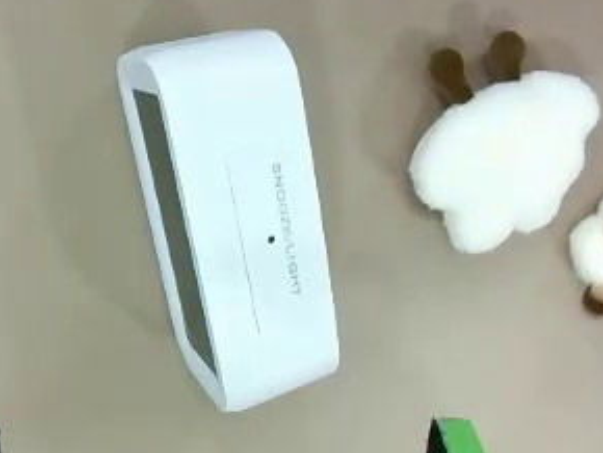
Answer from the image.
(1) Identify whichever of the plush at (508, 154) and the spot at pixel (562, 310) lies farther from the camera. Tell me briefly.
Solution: Farther: the spot at pixel (562, 310)
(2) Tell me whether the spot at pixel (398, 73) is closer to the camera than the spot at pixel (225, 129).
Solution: No.
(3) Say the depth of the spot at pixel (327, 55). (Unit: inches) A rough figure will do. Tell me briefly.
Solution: 13 inches, roughly.
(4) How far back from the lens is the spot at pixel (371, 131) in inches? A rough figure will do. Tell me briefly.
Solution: That's 13 inches.
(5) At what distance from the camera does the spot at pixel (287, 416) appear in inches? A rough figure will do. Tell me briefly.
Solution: That's 14 inches.
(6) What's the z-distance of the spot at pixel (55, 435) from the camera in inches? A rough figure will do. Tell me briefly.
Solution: Looks like 12 inches.
